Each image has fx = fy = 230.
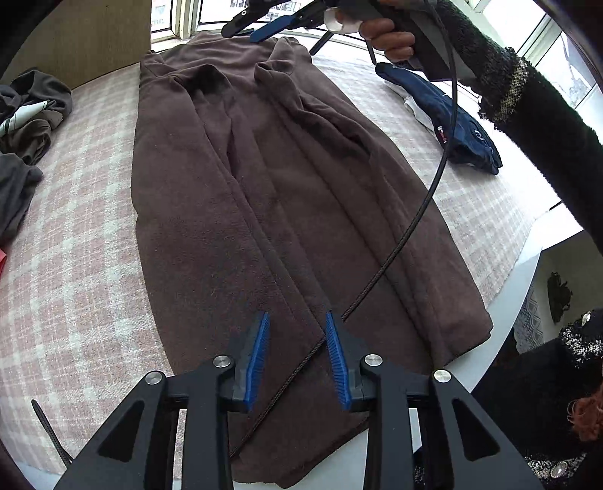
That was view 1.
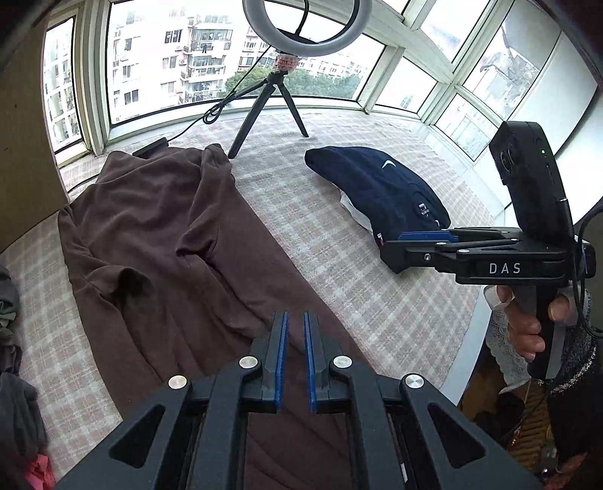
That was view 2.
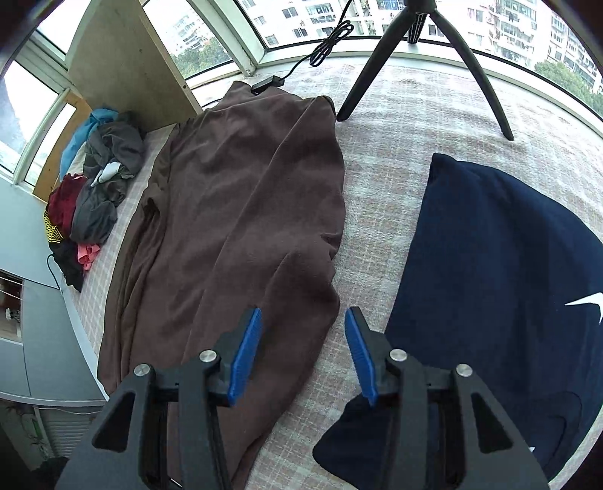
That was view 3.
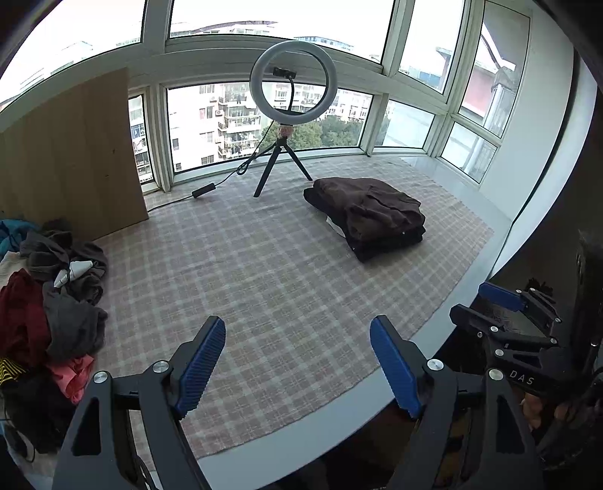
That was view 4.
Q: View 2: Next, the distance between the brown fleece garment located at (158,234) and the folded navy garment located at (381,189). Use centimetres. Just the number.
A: 33.7
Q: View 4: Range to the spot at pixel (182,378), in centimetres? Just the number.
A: 6.8
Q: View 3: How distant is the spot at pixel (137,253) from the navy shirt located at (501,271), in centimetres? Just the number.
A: 41.1
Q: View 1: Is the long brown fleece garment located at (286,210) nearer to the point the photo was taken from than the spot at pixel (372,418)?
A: no
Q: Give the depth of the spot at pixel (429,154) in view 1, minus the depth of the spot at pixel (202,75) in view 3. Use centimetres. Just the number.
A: -13.7
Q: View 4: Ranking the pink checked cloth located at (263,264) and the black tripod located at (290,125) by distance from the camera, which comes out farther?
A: black tripod
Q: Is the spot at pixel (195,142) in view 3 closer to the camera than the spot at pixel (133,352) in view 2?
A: no
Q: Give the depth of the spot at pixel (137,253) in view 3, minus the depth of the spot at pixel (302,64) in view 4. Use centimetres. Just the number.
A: -23.8
